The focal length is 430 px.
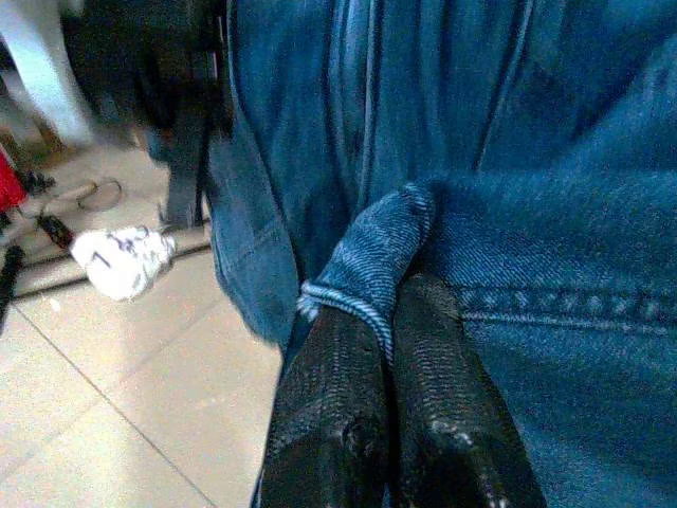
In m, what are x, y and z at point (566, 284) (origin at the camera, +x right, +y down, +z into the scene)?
(0.051, 0.007, 0.094)

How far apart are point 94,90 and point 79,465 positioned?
0.962 meters

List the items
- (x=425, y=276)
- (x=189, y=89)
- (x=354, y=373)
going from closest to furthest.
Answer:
(x=354, y=373)
(x=425, y=276)
(x=189, y=89)

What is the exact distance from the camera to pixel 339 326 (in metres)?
0.071

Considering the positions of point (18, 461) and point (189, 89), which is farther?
point (18, 461)

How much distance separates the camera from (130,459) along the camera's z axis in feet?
2.742

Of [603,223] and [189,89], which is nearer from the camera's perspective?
[603,223]

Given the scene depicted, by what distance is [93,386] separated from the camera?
0.960m

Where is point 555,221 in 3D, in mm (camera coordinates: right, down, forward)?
(49, -7, 95)

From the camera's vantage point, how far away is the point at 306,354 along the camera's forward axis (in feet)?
0.222

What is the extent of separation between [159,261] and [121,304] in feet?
0.523

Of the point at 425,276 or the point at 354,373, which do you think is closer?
the point at 354,373

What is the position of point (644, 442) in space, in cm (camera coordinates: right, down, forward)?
(6.9, 4.3, 9.4)

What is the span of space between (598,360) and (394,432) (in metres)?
0.058

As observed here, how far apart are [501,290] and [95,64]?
0.396 feet

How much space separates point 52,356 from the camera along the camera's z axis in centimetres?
103.0

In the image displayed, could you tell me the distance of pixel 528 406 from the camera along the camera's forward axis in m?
0.096

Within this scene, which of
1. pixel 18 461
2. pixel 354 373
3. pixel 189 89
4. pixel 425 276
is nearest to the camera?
pixel 354 373

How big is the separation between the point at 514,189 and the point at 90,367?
1134 mm

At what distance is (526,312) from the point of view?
9.7 centimetres

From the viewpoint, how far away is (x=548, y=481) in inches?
3.59

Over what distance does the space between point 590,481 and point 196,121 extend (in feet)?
0.463

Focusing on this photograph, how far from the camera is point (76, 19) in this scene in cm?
10.7
